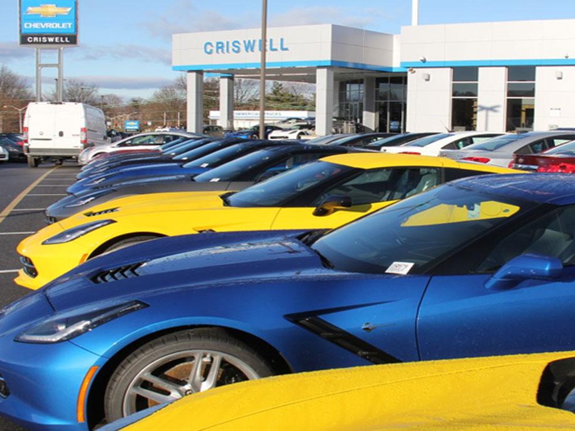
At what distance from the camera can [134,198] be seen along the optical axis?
8.39 m

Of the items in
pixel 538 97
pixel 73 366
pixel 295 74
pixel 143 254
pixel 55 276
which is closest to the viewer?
pixel 73 366

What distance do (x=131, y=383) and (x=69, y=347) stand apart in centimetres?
30

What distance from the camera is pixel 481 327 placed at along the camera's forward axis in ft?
11.1

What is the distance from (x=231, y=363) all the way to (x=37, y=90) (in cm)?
4159

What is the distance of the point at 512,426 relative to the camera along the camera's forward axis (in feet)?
6.22

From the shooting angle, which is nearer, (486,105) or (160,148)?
(160,148)

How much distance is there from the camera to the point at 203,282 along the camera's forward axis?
12.1 ft

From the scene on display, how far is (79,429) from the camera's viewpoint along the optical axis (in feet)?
11.2

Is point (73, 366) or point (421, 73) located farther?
point (421, 73)

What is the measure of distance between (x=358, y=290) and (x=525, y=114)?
1231 inches

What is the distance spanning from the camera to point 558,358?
2560 mm

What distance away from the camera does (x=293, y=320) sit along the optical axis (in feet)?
11.2

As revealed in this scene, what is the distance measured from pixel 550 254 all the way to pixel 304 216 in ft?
8.87

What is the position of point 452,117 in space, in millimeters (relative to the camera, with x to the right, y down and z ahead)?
(7436, -4424, 34796)

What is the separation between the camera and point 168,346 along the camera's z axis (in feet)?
11.2

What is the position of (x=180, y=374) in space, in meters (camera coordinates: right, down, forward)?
(-0.47, 0.70, 3.49)

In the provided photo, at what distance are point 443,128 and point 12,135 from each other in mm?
24055

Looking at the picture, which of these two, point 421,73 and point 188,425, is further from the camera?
point 421,73

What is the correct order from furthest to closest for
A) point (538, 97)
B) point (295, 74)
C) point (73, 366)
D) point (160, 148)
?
point (295, 74), point (538, 97), point (160, 148), point (73, 366)

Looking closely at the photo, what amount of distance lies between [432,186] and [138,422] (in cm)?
490

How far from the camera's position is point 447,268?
358 centimetres

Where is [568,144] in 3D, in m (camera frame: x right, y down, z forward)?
(4.16, -1.06, 11.25)
